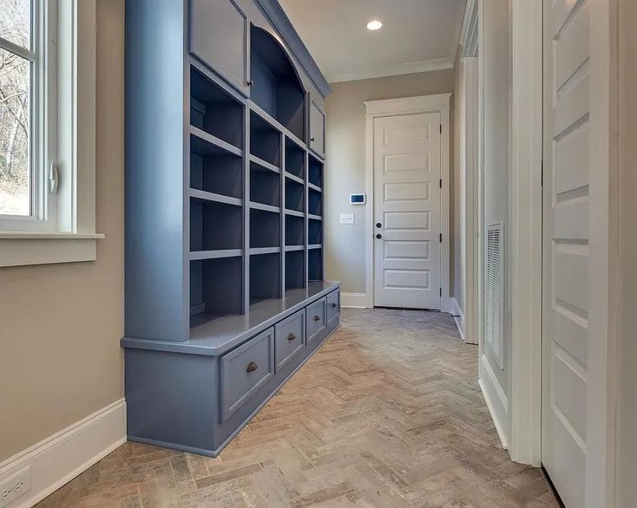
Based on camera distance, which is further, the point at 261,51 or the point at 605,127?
the point at 261,51

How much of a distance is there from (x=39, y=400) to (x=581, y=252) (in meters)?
1.76

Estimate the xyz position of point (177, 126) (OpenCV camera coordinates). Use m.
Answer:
(-0.57, -0.52, 1.54)

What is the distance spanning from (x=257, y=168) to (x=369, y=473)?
6.22ft

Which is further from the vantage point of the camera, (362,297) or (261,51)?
(362,297)

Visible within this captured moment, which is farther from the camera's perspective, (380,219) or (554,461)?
(380,219)

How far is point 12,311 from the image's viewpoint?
1.18 m

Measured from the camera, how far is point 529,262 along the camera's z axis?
1.42 meters

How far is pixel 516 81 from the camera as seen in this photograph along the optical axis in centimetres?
142

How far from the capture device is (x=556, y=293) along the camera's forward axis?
1.29m

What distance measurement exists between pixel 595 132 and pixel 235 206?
64.5 inches

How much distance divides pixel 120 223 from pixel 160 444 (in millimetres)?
926

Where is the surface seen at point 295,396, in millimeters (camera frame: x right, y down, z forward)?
(-126, 768, 2049)

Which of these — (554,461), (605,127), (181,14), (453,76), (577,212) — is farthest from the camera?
(453,76)

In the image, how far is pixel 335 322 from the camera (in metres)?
3.49

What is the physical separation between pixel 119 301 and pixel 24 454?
597 mm

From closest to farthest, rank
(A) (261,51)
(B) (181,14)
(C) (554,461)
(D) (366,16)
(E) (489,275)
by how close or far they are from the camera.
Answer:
(C) (554,461)
(B) (181,14)
(E) (489,275)
(A) (261,51)
(D) (366,16)

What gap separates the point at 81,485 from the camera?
4.27ft

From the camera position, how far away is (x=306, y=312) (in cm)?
261

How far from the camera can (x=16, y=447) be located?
118cm

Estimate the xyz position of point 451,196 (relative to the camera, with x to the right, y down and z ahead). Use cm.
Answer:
(151, -66, 434)

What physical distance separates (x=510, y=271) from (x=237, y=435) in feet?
4.34

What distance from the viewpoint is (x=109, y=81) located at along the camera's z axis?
1533 millimetres
